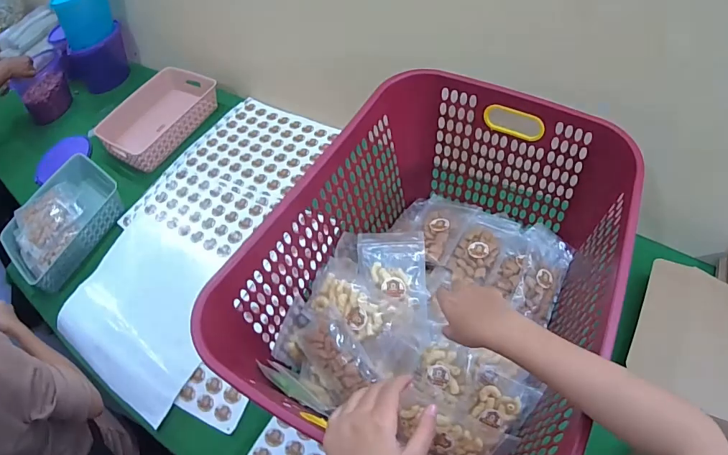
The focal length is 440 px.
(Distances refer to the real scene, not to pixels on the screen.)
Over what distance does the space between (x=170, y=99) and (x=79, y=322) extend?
71.8 cm

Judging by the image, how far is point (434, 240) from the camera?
73.8cm

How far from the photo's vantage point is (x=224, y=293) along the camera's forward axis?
49.7 centimetres

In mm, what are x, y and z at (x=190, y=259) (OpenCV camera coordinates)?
(-365, 74, 878)

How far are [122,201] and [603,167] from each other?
102.4cm

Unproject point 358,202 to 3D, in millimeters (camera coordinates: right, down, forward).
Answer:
(-8, -41, 725)

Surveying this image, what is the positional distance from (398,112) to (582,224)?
373mm

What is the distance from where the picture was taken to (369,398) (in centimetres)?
37.1

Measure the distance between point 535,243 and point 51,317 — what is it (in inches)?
39.72

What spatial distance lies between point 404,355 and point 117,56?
55.98 inches

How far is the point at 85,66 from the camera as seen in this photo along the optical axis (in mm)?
1263

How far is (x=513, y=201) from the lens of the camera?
77.7cm

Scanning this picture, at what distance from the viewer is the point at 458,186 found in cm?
82.5

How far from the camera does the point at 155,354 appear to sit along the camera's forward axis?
726 millimetres

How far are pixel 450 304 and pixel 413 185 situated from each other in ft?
1.285

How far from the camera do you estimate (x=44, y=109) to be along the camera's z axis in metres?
1.191

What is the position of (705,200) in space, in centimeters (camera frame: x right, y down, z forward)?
(69.1, -3.5, 70.2)

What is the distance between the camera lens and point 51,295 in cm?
81.1
